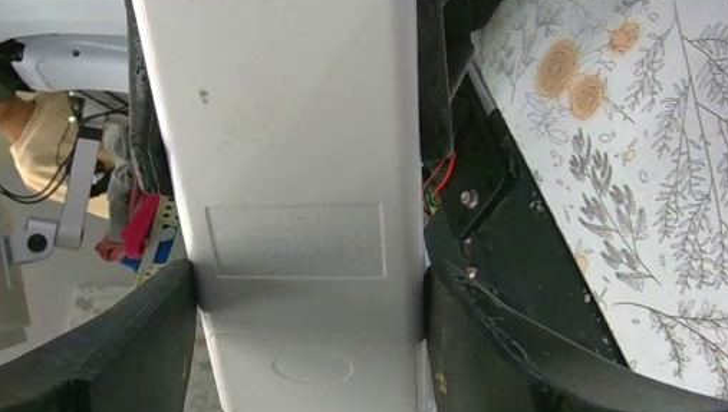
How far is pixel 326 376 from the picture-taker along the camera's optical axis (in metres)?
0.150

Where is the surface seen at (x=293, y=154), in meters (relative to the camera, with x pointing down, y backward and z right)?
(-0.011, -0.129, -0.015)

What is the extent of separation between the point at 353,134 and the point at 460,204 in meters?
0.362

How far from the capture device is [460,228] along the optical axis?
47.5cm

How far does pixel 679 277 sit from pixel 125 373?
286mm

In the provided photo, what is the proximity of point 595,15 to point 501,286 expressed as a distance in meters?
0.183

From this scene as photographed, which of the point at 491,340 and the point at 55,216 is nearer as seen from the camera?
the point at 491,340

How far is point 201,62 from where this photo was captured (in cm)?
12.2

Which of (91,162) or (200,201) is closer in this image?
(200,201)

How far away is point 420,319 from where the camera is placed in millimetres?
144

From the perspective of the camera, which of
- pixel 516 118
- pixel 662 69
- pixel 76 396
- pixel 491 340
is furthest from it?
pixel 516 118

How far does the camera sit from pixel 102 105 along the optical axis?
2.488 ft

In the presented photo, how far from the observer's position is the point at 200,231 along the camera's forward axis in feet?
0.446

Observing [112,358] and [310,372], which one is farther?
[310,372]

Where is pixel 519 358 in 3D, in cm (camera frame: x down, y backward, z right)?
(2.1, -8.7, 2.1)

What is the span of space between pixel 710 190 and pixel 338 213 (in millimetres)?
237

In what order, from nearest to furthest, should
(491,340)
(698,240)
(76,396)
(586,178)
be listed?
(76,396) → (491,340) → (698,240) → (586,178)

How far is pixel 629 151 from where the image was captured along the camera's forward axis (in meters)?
0.351

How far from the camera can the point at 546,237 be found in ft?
1.303

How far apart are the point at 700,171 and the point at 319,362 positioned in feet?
0.787

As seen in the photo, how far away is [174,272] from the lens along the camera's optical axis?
12.7cm

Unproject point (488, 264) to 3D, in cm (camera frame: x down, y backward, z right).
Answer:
(4.1, -44.3, 8.6)

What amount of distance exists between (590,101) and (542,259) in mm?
101
